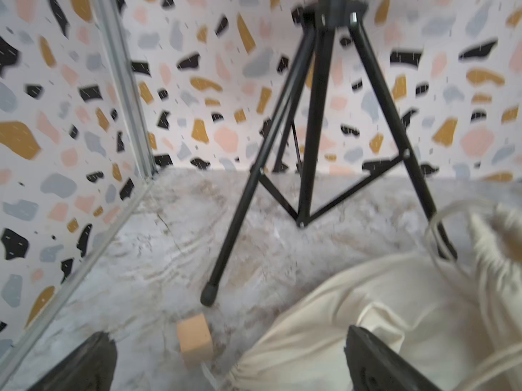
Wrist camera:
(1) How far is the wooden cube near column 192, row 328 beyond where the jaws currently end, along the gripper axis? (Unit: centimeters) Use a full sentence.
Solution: Along the gripper's pointing direction, the wooden cube near column 192, row 328 lies ahead of the fingertips by 9.2 centimeters.
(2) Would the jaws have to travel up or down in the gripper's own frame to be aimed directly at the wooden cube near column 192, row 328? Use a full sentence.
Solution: For pointing at the wooden cube near column 192, row 328, the required vertical shift in gripper coordinates is down.
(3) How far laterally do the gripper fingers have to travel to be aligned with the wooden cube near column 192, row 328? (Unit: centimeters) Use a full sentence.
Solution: With respect to the gripper tips, the lateral displacement of the wooden cube near column 192, row 328 is 3.6 centimeters left.
